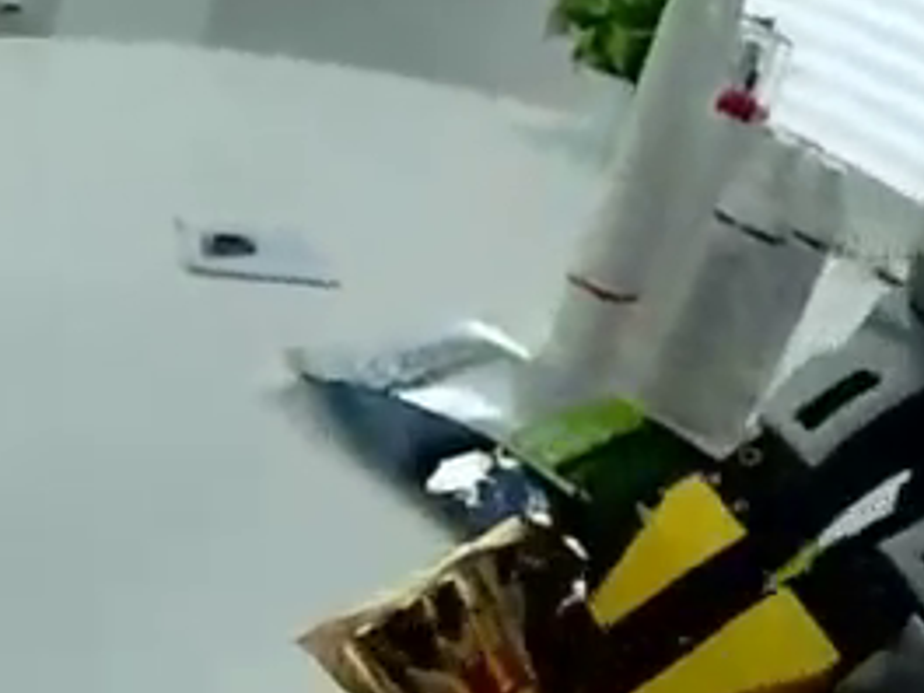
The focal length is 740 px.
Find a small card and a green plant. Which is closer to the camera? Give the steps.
Small card: pixel (218, 246), depth ≈ 31.3 cm
Green plant: pixel (600, 12), depth ≈ 100.8 cm
Depths: 31.3 < 100.8
Closer to the camera: small card
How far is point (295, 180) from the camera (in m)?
0.445
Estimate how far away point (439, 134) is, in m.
0.758
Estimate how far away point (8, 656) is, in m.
0.117
